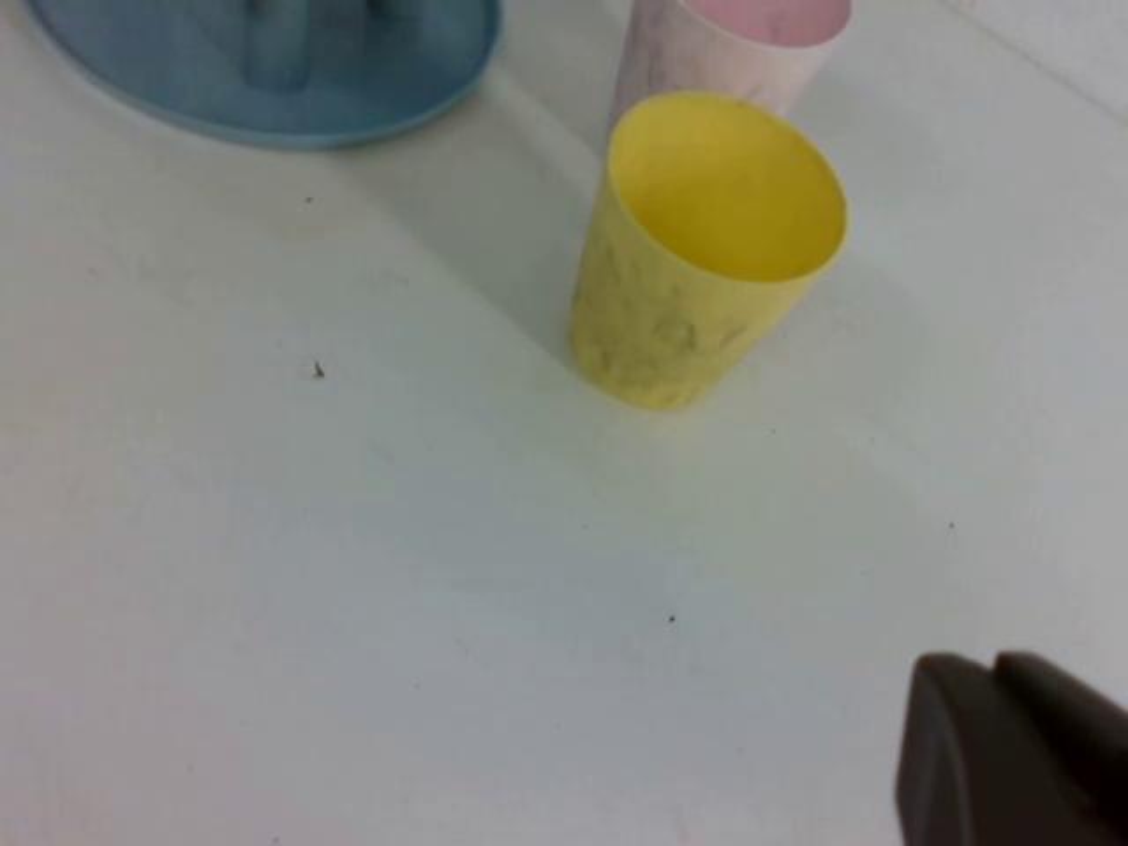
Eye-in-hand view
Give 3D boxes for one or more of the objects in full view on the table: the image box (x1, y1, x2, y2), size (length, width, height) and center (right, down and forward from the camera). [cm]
- yellow cup: [571, 92, 848, 409], [7.5, 7.4, 8.5], [3.8, -4.9, 35.8] cm

